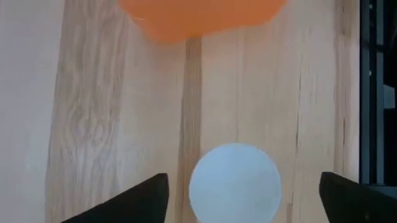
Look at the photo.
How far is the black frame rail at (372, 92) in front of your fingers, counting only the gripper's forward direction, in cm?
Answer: 12 cm
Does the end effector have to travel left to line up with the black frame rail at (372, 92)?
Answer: no
